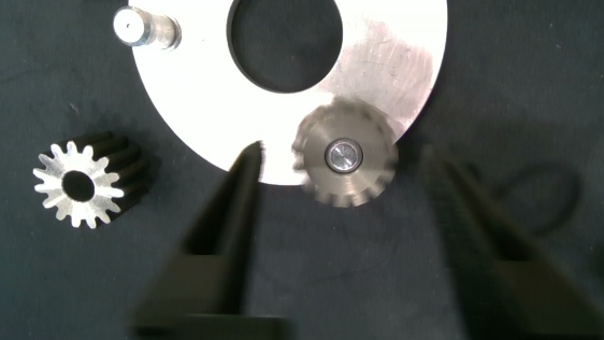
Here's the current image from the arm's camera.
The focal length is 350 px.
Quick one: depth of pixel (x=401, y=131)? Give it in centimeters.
Close to 15.9cm.
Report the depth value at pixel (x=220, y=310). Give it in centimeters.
7.1cm or so.
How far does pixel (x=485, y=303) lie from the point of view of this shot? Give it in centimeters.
Estimated at 7.8cm.
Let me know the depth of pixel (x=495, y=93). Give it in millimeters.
About 156mm from the camera.
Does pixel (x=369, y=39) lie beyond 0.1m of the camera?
Yes.
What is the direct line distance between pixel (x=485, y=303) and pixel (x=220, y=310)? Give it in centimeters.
Roughly 5.9cm.
